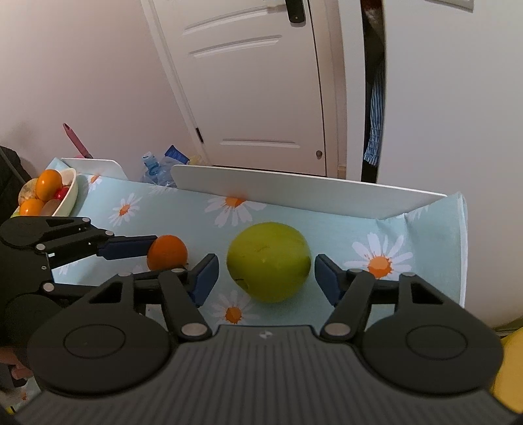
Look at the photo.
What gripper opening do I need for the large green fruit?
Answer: 1.9 inches
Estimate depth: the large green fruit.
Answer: 5.3 inches
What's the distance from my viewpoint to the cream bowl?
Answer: 11.4 inches
